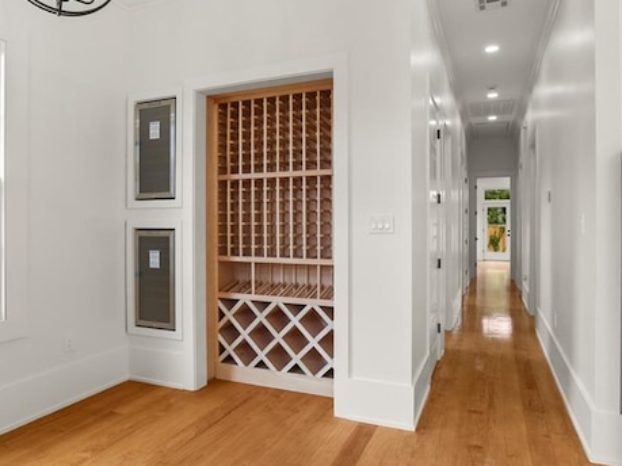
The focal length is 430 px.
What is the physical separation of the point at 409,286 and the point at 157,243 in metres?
1.94

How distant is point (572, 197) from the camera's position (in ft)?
9.30

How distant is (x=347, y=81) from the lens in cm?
270

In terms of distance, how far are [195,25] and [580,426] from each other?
3.63 metres

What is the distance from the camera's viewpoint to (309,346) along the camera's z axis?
10.2ft

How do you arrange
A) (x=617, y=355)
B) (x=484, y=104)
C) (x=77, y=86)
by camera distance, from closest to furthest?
(x=617, y=355), (x=77, y=86), (x=484, y=104)

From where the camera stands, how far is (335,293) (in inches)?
109

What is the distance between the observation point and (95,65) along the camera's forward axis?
3205mm

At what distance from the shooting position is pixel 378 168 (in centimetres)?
265

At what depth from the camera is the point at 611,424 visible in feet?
7.16

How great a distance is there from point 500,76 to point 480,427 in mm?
4266

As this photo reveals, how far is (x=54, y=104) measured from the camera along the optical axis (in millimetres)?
2924

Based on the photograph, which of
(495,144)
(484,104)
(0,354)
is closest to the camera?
(0,354)

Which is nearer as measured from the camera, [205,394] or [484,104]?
[205,394]

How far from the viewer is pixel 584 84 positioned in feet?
8.01

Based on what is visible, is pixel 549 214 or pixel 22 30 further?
pixel 549 214

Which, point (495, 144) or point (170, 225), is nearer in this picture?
point (170, 225)

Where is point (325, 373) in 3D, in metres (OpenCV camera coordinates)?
(0.11, 1.00, 3.10)

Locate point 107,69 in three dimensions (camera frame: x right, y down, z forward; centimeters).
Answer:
(-154, -124, 330)

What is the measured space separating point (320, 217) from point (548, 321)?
2412 millimetres

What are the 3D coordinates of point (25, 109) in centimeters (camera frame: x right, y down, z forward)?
(-179, -78, 274)

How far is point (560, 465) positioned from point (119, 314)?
308cm

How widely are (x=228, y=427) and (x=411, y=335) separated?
1.24 m
